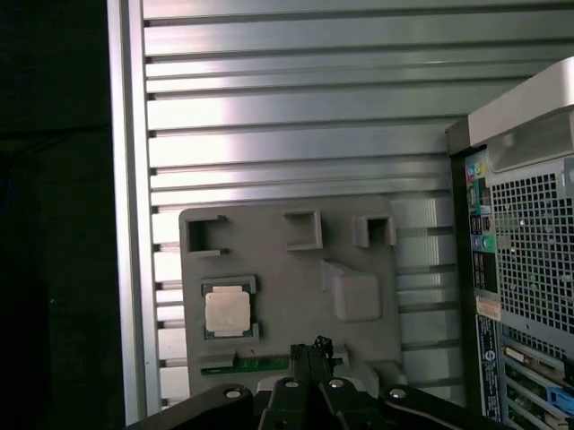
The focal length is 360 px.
* **camera range to the cpu at x=228, y=313:** 35 centimetres.
* **the fixture block at x=359, y=255 depth estimate:** 37 centimetres.
* **depth reading for point x=495, y=149:** 31 centimetres.
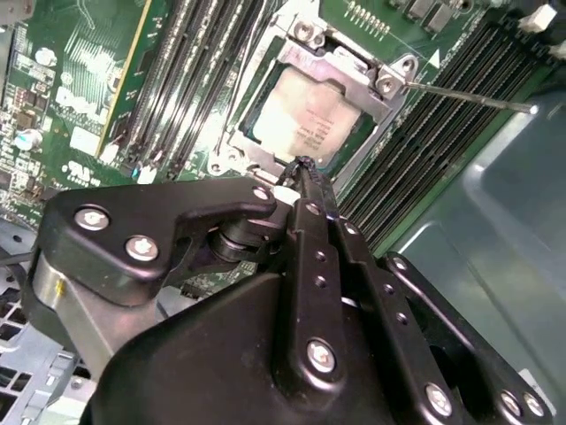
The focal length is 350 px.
* **camera range to the cpu at x=309, y=119:** 17 centimetres.
* **the thin steel lever rod at x=469, y=98 depth estimate:** 13 centimetres.
* **depth reading for point x=206, y=305:** 7 centimetres.
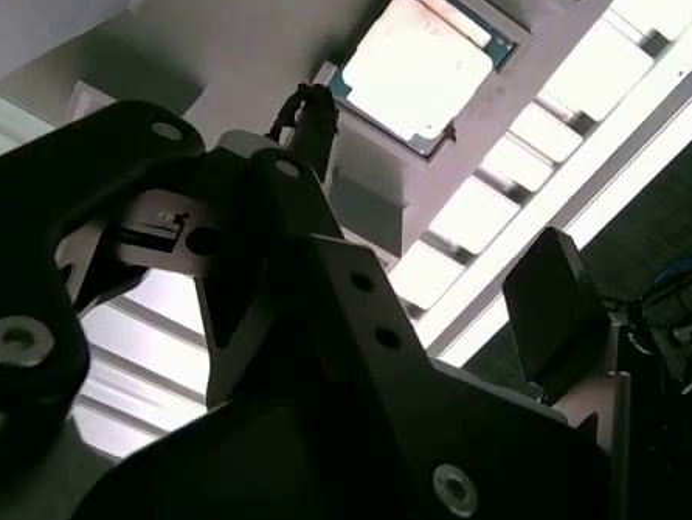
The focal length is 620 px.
* **camera range to the cpu at x=413, y=67:** 21 centimetres.
* **point x=329, y=261 depth estimate:** 9 centimetres.
* **depth reading for point x=204, y=177:** 11 centimetres.
